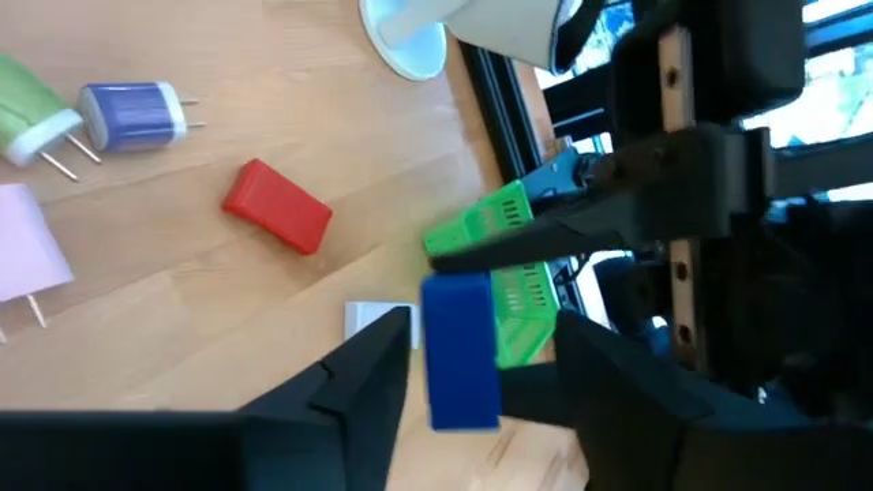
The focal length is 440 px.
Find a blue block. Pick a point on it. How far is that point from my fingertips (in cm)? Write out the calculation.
Where the fingertips would meet: pixel (481, 327), depth ≈ 11.0 cm
Blue block: pixel (456, 293), depth ≈ 9.8 cm
Ahead = object depth - fingertip depth = 9.8 - 11.0 = -1.2 cm
Right of the fingertips ≈ -0.7 cm
Down from the fingertips ≈ -0.9 cm
Total distance = √(ahead² + right² + down²) = √((-1.2)² + (-0.7)² + (-0.9)²) = 1.7 cm
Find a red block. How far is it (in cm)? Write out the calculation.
Pixel: (265, 199)
Edges: (236, 181), (324, 231)
Size in the image = √((324 - 236)² + (231 - 181)²) = 101 px
Physical size ≈ 6.2 cm
Distance from the camera = focal length · physical size / size in the image = 440 · 6.2 / 101 = 27.0 cm
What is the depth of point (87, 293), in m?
0.206
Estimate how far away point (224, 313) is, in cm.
25.3
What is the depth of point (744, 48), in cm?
10.8
